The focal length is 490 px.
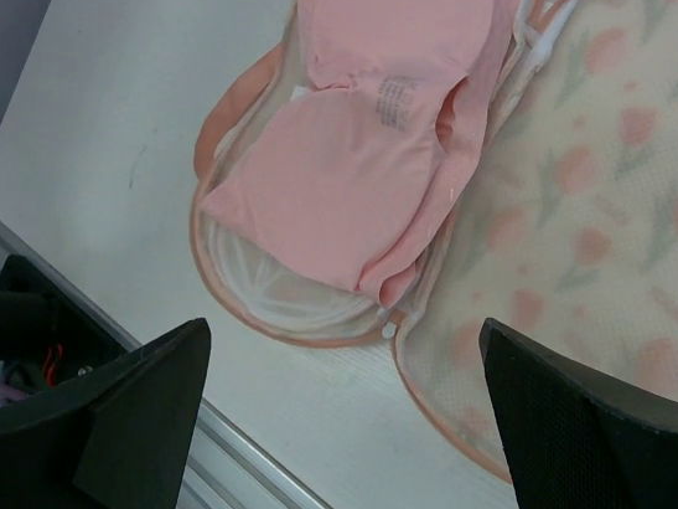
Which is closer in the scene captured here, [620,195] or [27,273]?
[620,195]

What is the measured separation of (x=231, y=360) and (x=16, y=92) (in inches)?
17.78

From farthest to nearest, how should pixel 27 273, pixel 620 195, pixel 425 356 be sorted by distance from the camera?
pixel 27 273
pixel 425 356
pixel 620 195

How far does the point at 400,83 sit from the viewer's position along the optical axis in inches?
10.58

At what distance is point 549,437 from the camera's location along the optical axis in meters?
0.10

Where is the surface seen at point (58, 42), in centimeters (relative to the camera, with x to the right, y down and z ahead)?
(-31.5, -23.8, 54.8)

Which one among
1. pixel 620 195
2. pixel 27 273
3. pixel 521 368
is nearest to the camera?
pixel 521 368

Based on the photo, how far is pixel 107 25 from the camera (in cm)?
51.1

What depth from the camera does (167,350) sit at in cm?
11.7

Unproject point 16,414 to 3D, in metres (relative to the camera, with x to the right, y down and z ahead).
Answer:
(-0.053, 0.026, 0.080)

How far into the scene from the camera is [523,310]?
0.911 feet

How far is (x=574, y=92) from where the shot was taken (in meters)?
0.28

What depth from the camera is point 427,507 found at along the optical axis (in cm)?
28.7

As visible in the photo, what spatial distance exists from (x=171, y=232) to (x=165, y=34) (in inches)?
7.74

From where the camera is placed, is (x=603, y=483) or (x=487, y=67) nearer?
(x=603, y=483)

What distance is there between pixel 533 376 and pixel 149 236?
15.40 inches

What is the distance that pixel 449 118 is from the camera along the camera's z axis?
27.0cm

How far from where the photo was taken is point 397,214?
283 millimetres

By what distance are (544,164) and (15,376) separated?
497 millimetres

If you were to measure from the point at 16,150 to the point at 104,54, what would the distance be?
16.3cm

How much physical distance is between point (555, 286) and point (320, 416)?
17.2 cm

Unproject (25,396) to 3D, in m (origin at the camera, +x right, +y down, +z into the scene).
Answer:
(-0.298, 0.135, 0.462)

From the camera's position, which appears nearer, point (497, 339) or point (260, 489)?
point (497, 339)
